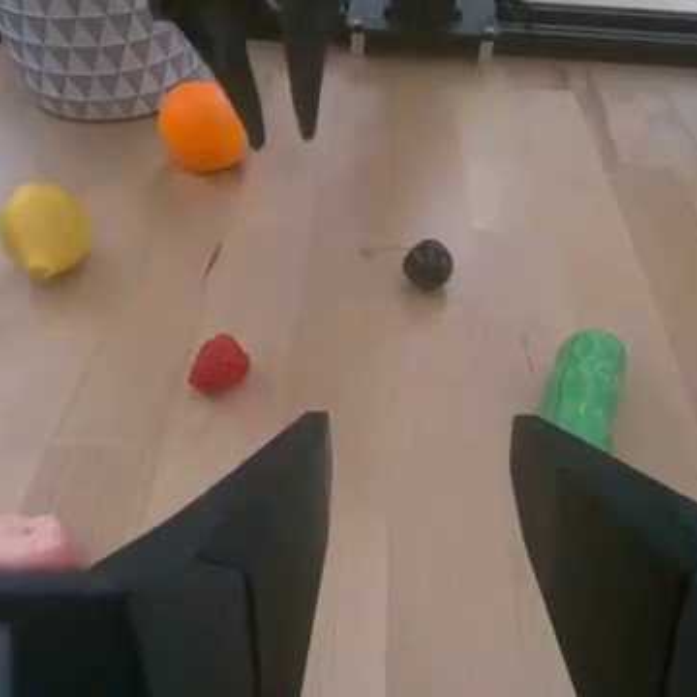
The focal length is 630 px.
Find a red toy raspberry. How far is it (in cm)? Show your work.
Location: (221, 361)
Opposite edges: (206, 394), (234, 338)
Span in the image = sqrt((234 - 206)**2 + (394 - 338)**2) = 63 px
Actual span ~ 2.7 cm
Distance = focal length * actual span / span in the image = 630 * 2.7 / 63 = 27.0 cm
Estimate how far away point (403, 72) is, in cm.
50.8
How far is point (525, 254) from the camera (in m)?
0.361
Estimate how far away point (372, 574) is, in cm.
23.4
